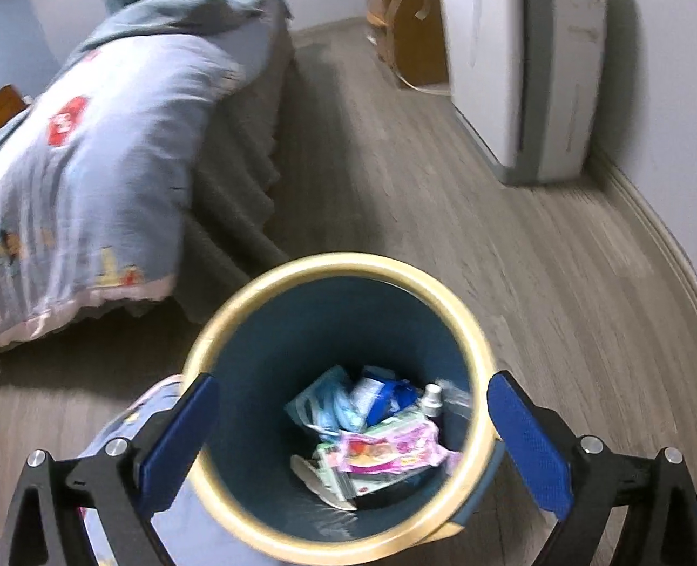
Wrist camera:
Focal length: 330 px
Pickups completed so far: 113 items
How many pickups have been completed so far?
So far, 113 items have been picked up.
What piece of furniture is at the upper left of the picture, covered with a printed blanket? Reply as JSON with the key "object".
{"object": "bed"}
how far away is the spot at pixel (x=258, y=136) from the bin at (x=472, y=338)
I need it in centimeters. Round it. Format: JSON
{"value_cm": 62}
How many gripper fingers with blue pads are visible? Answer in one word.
Two
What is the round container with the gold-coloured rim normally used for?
Holding rubbish
